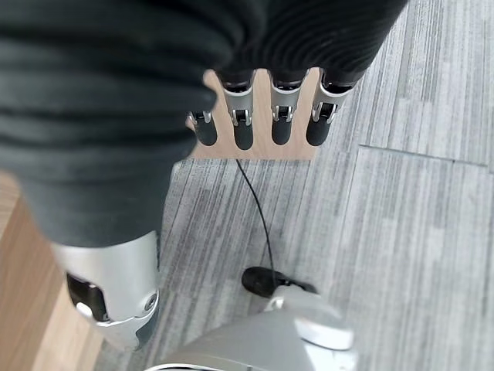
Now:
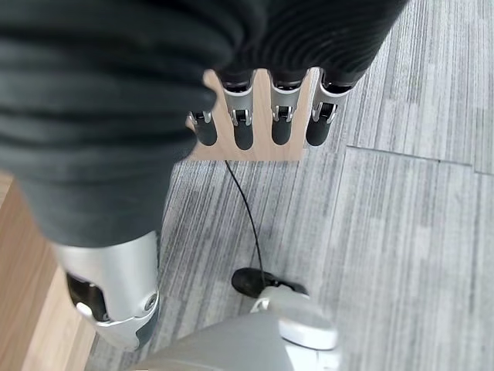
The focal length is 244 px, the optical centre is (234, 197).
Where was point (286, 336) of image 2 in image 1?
[303, 335]
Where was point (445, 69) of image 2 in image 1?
[461, 67]
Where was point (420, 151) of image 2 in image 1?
[434, 150]
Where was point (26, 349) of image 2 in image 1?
[40, 343]
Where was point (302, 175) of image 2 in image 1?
[314, 174]
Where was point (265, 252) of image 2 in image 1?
[275, 251]
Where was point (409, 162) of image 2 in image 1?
[423, 162]
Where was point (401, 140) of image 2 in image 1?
[415, 139]
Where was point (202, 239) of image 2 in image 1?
[213, 237]
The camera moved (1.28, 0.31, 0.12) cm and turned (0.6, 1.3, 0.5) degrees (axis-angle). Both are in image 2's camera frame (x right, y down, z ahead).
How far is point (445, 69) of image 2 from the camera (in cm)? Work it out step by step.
In image 1: (461, 67)
Lens distortion: small
Without the rotation = (461, 67) rotated by (-0.6, -1.3, -0.5) degrees = (449, 71)
Disparity in x = 449 - 445 = 4 px, too small to triangulate
Estimated depth ≈ 64.7 cm
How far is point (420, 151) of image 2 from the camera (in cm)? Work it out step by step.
In image 1: (434, 150)
Lens distortion: small
Without the rotation = (434, 150) rotated by (-0.6, -1.3, -0.5) degrees = (424, 152)
Disparity in x = 424 - 420 = 4 px, too small to triangulate
Estimated depth ≈ 60.9 cm
